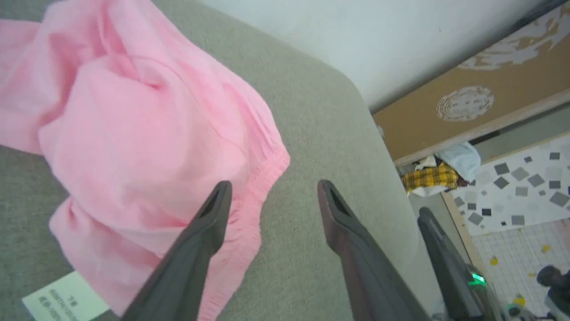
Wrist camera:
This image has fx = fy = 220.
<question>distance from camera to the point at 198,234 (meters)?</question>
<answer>0.073</answer>
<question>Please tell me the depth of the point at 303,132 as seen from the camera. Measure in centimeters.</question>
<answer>35.0</answer>
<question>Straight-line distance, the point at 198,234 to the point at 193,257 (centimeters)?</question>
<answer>0.9</answer>
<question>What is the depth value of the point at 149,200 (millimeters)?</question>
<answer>124</answer>
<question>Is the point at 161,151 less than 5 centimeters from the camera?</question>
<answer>nope</answer>
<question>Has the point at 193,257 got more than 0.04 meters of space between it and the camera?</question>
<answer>yep</answer>
